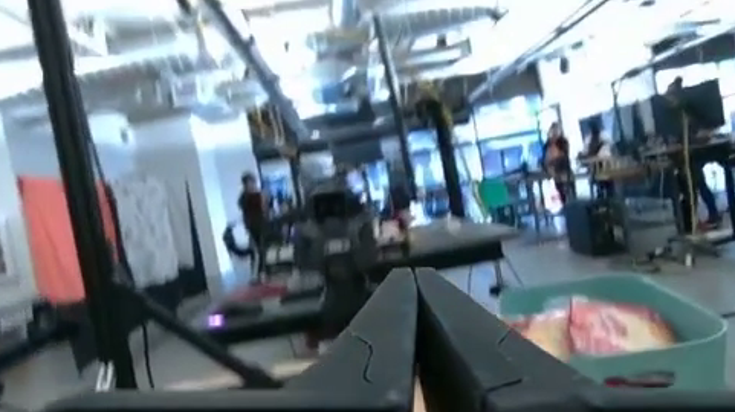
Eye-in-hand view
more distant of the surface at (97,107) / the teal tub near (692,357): surface at (97,107)
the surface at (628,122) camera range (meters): 4.35
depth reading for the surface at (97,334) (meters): 0.72
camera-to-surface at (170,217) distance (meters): 4.51
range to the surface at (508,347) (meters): 0.07
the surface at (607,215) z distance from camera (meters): 4.47
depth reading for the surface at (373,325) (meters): 0.08
